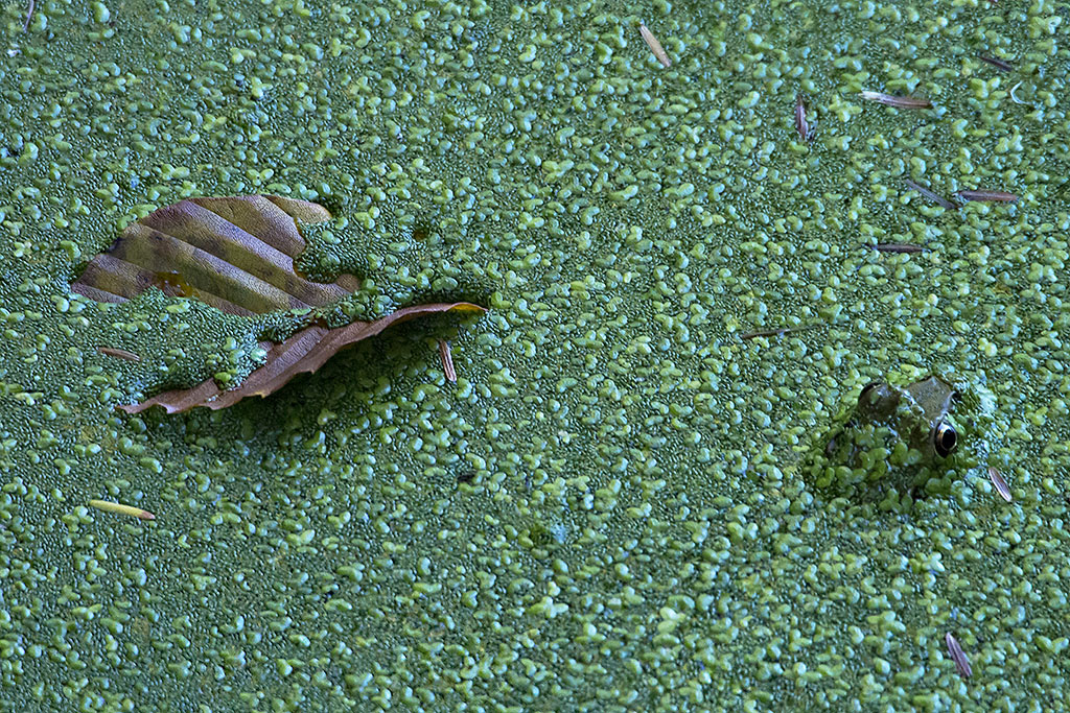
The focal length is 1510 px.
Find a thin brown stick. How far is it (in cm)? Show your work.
Location: (897, 100)
Opposite edges: (860, 95), (931, 105)
Size in pixels = √((931 − 860)² + (105 − 95)²) = 72 px
Physical size ≈ 1.5 cm
Depth = focal length × physical size ÷ size in pixels = 1510 × 1.5 ÷ 72 = 31.5 cm
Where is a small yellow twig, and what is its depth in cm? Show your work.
Location: (122, 508)
Opposite edges: (89, 501), (155, 517)
Size in pixels = √((155 − 89)² + (517 − 501)²) = 68 px
Physical size ≈ 1.3 cm
Depth = focal length × physical size ÷ size in pixels = 1510 × 1.3 ÷ 68 = 28.9 cm
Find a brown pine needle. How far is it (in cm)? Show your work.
Location: (774, 331)
Opposite edges: (740, 337), (816, 325)
Size in pixels = √((816 − 740)² + (337 − 325)²) = 77 px
Physical size ≈ 1.6 cm
Depth = focal length × physical size ÷ size in pixels = 1510 × 1.6 ÷ 77 = 31.4 cm
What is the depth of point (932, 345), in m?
0.301
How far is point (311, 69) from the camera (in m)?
0.327
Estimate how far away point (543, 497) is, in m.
0.294
